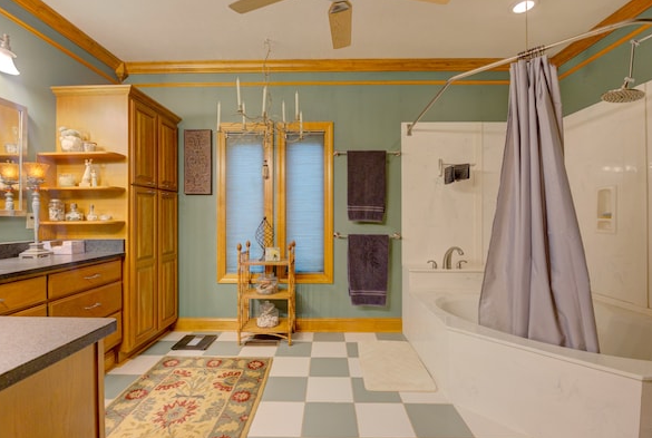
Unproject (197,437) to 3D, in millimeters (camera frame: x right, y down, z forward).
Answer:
(-642, 1093, 1595)

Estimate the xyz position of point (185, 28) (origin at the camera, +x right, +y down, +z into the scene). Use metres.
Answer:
(-1.09, -1.47, 2.45)

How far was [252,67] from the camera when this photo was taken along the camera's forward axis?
2.94 metres

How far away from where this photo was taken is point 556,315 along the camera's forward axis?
5.29 feet

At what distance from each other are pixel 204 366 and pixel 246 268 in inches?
35.0

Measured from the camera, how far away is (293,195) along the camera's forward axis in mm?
2998

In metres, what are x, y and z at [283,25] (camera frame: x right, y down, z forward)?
(-0.32, -1.47, 2.39)

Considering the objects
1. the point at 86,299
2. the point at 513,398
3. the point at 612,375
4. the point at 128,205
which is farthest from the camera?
the point at 128,205

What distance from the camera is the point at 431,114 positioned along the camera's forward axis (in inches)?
118

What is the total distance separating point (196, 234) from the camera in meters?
3.02

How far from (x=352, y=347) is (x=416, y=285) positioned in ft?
2.42

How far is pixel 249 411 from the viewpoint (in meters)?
1.78

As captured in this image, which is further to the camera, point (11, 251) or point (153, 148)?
point (153, 148)

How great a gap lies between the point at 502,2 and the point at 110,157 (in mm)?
2978

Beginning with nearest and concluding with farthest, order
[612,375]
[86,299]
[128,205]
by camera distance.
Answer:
[612,375] → [86,299] → [128,205]

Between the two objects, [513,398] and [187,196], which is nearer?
[513,398]

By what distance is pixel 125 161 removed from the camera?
7.72 feet

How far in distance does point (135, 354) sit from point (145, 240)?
89 cm

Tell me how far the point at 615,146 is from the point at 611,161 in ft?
0.33

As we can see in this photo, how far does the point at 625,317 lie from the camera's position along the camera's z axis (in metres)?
1.99

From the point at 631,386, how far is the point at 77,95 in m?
3.61

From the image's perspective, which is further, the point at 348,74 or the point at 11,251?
the point at 348,74

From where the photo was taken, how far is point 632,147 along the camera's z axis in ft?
6.79
